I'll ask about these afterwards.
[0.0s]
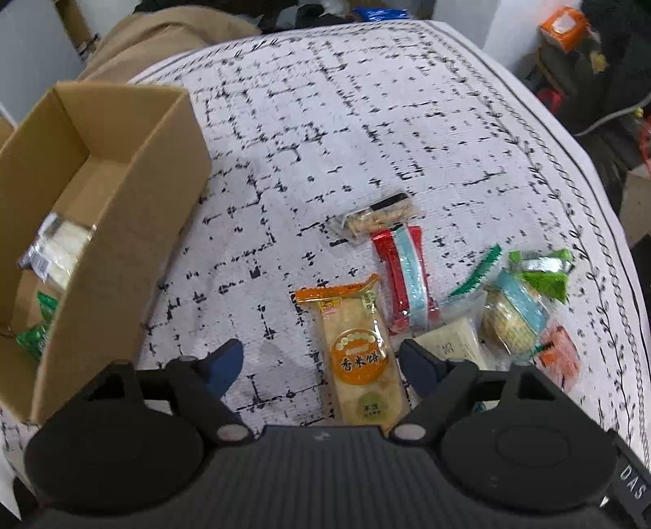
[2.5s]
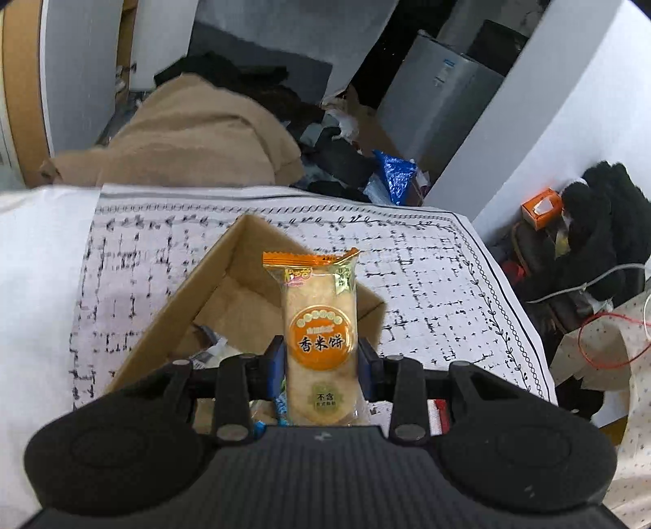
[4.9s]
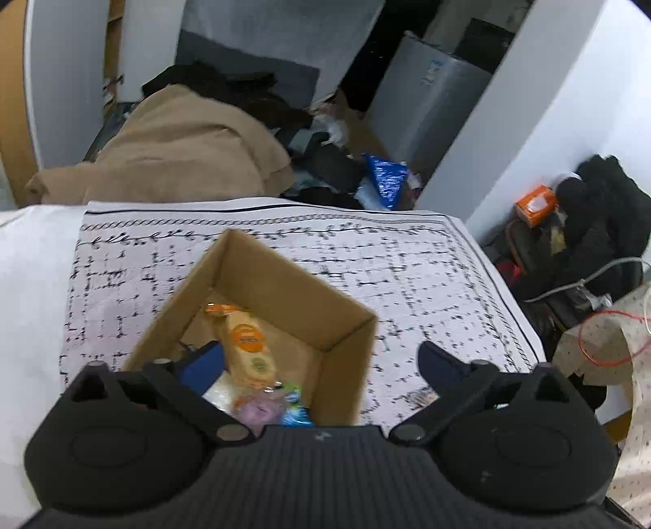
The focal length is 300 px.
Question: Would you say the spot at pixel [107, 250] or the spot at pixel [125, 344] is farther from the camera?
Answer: the spot at pixel [107, 250]

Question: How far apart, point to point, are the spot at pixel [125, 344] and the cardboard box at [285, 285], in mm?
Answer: 173 mm

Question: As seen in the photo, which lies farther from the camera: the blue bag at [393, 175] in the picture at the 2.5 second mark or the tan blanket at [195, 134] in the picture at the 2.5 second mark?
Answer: the blue bag

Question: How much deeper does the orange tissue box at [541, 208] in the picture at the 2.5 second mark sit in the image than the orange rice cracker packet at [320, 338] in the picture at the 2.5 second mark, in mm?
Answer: 671 mm

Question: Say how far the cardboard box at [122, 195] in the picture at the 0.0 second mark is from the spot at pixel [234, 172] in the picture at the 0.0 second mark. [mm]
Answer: 124 mm

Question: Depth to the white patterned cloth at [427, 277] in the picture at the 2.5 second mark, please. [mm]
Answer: 449 mm

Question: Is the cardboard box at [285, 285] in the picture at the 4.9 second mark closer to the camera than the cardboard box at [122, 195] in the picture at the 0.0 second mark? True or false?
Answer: false

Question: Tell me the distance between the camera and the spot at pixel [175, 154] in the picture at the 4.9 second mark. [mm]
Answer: 493 mm

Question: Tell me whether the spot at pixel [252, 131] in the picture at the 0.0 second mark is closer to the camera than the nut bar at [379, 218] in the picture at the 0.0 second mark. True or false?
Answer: false

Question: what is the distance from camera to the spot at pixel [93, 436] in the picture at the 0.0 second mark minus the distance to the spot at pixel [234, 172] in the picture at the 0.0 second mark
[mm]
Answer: -186 mm

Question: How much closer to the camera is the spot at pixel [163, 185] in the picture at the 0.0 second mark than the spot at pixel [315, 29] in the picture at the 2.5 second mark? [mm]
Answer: 1165 mm

